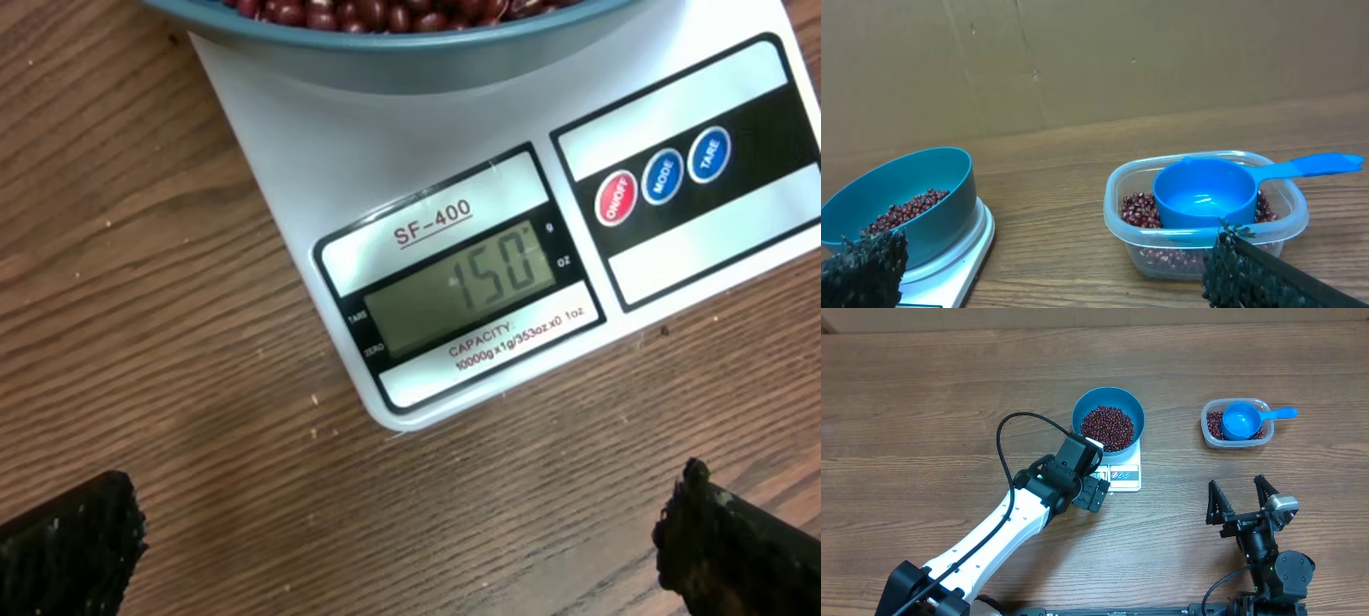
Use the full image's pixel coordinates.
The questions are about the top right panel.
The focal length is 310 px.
What is the Euclidean distance from the gripper fingertips to the bowl at pixel (900, 206)?
=> 37.9 centimeters
